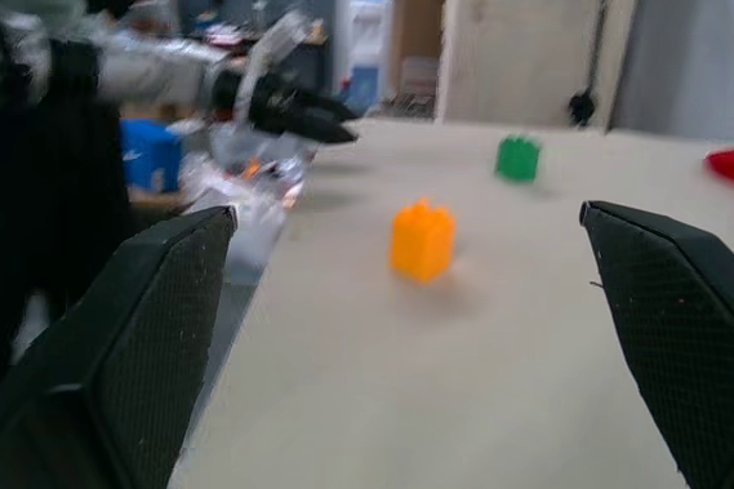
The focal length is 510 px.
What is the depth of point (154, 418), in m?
0.065
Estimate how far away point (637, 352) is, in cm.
8.3
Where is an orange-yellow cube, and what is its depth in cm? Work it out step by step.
Pixel: (422, 239)
Opposite edges: (418, 281), (426, 200)
Size in the image = sqrt((426 - 418)^2 + (281 - 200)^2) = 81 px
Actual size: about 5.5 cm
Distance = focal length * actual size / size in the image = 510 * 5.5 / 81 = 34.6 cm
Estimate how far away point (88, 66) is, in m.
0.422
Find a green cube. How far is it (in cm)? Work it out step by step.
Pixel: (517, 158)
Opposite edges: (514, 181), (521, 135)
Size in the image = sqrt((521 - 514)^2 + (181 - 135)^2) = 47 px
Actual size: about 5.0 cm
Distance = focal length * actual size / size in the image = 510 * 5.0 / 47 = 54.3 cm
